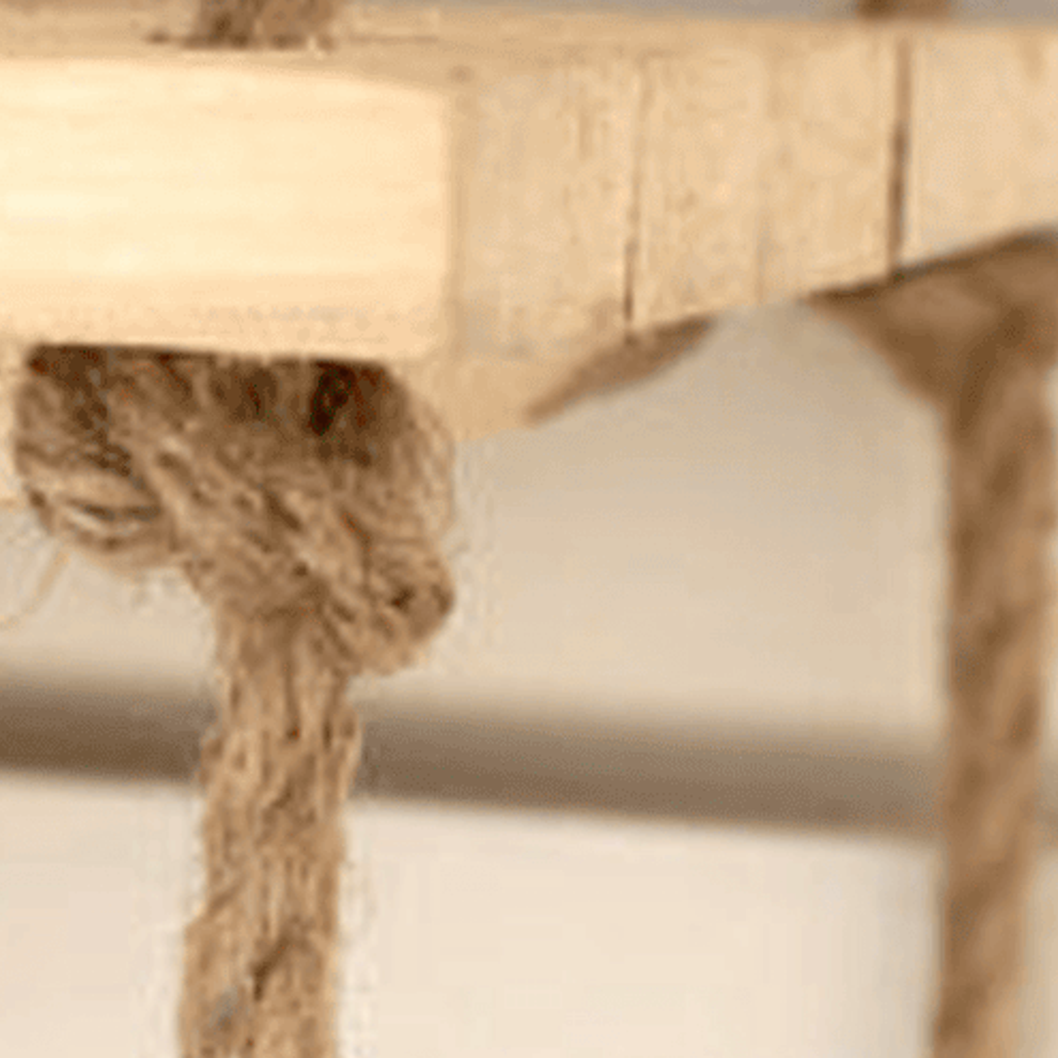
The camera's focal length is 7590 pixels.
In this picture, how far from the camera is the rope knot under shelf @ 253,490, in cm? It's about 44.3 cm away.
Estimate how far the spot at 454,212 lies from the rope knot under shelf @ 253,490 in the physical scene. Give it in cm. That's roughly 2.6 cm.
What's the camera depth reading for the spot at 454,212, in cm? Roughly 42.6 cm from the viewpoint.
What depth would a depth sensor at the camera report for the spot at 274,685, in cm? It's about 44.4 cm away.
